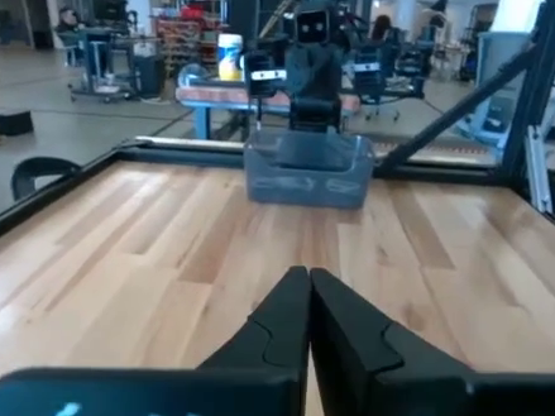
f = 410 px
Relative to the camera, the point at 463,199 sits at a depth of 67.3 cm.
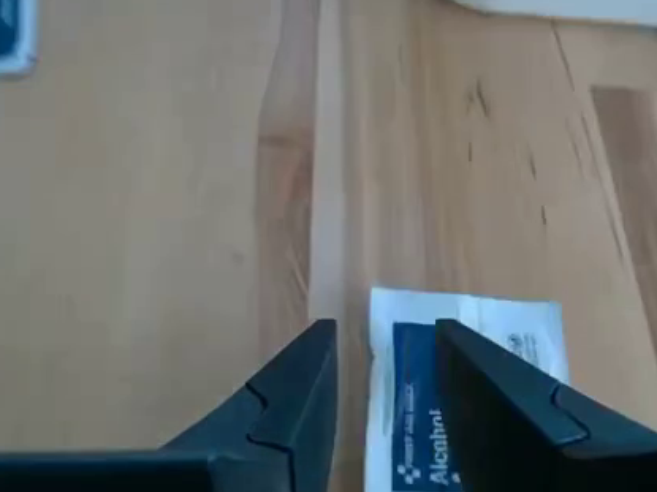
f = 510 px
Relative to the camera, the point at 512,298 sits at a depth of 13.0 cm.
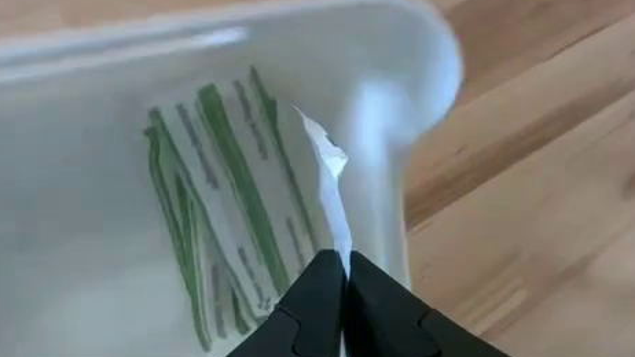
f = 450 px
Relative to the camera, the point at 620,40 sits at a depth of 25.9 cm.
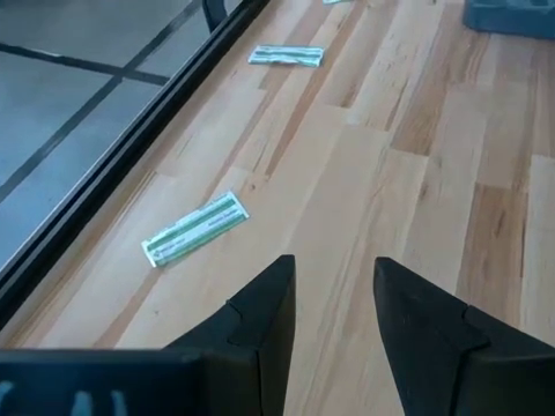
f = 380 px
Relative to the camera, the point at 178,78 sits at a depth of 44.0 cm.
